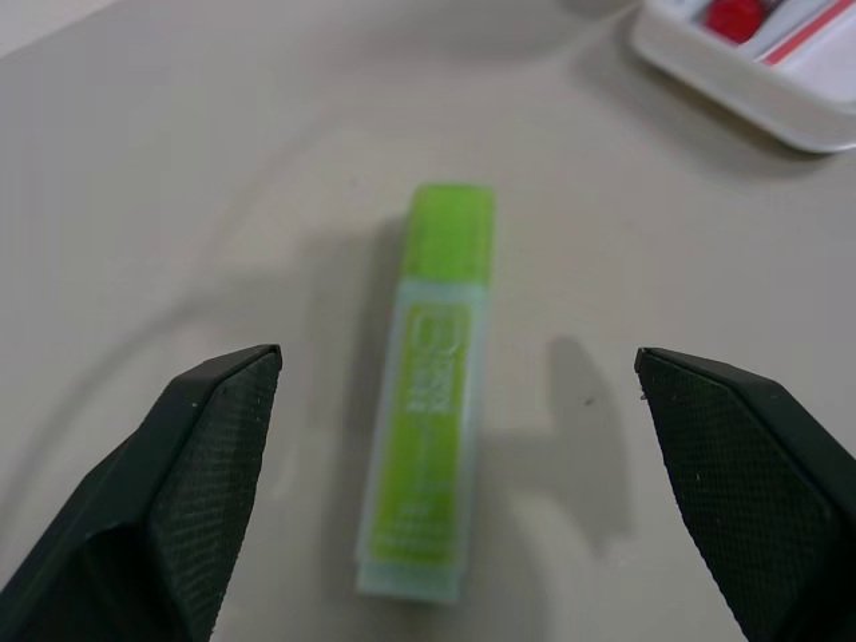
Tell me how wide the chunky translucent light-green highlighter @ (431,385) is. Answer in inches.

0.9 inches

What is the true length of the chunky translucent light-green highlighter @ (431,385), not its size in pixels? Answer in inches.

3.8 inches

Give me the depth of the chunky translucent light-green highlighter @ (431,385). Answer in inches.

4.5 inches

